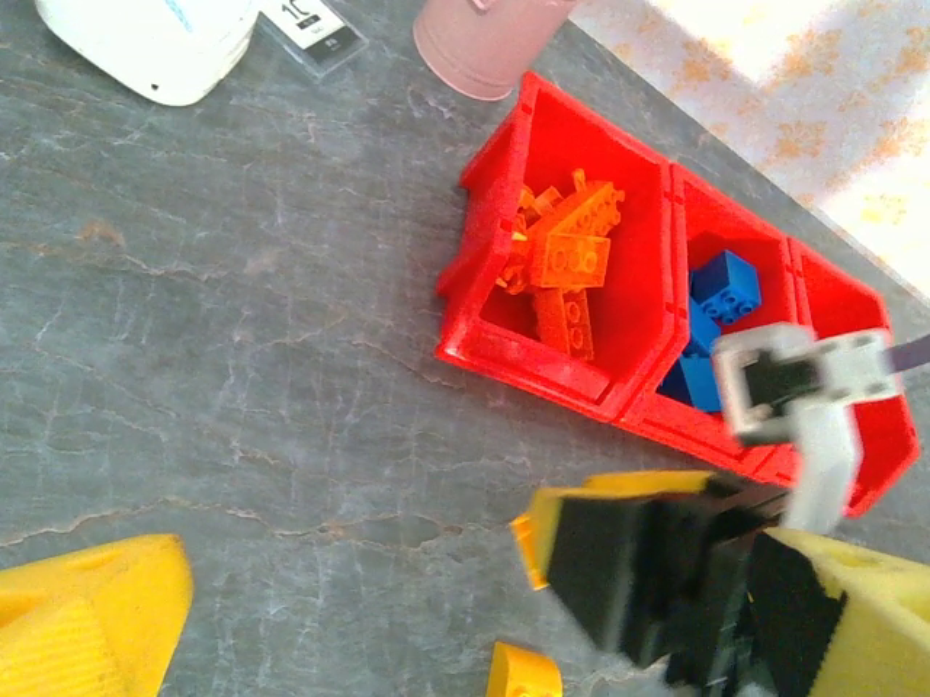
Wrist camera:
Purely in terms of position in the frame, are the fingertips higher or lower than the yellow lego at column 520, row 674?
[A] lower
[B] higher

B

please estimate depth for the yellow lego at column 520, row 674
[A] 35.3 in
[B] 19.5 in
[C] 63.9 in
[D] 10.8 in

D

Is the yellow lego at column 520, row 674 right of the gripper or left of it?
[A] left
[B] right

B

